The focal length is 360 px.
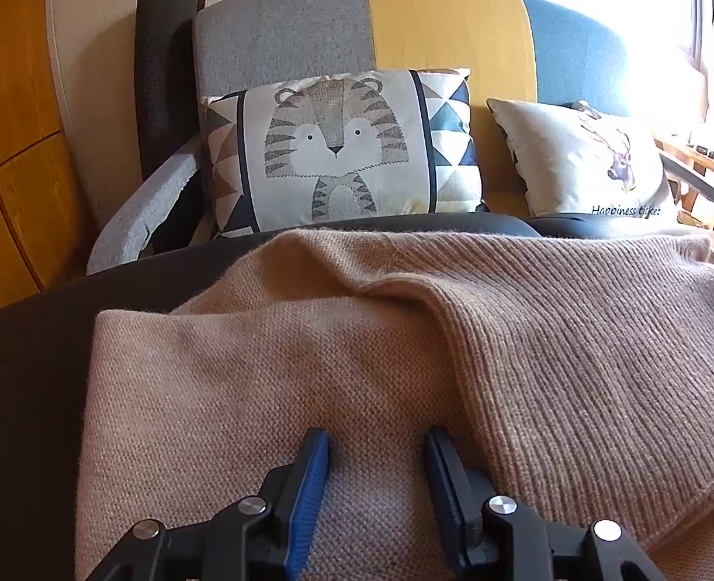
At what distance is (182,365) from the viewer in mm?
144

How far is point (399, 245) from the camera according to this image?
0.569ft

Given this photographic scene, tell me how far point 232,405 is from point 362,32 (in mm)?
765

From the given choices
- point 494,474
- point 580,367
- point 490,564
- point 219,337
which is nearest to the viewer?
point 490,564

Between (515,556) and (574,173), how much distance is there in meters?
0.738

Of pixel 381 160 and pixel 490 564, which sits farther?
pixel 381 160

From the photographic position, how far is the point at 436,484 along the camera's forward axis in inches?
3.59

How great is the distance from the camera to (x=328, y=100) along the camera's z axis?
1.940 feet

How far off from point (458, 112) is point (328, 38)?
31.0cm

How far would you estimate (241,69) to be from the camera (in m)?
0.632

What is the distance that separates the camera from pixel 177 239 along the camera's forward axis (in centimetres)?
79.3

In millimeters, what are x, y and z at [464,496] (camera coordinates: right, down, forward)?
(26, 50, 76)

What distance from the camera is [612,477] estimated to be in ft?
0.266

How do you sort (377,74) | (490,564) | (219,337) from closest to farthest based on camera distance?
(490,564) < (219,337) < (377,74)

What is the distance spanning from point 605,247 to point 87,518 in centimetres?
26.5

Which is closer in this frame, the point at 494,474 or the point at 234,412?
the point at 494,474

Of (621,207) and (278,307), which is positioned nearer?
(278,307)

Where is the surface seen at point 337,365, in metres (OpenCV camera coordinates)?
(-0.008, 0.029, 0.138)

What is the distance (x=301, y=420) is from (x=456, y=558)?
0.075 m

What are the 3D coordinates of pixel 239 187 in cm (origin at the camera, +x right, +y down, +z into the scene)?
(-20.8, -18.7, 60.6)

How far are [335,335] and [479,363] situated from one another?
0.060 metres

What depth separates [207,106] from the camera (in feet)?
1.984

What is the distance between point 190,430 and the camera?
0.395ft
